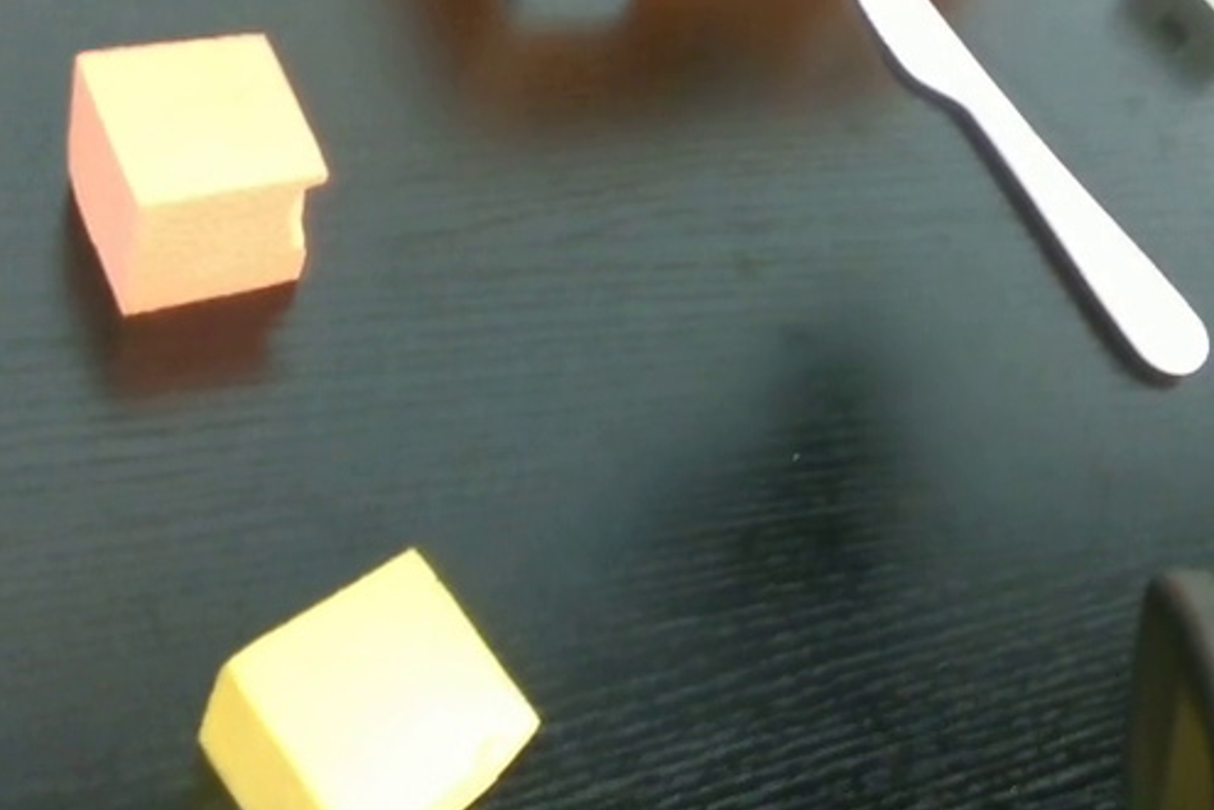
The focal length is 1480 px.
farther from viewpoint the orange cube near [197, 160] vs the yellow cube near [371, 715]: the orange cube
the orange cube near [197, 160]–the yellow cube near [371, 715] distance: 112 millimeters
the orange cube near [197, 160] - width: 51 millimeters
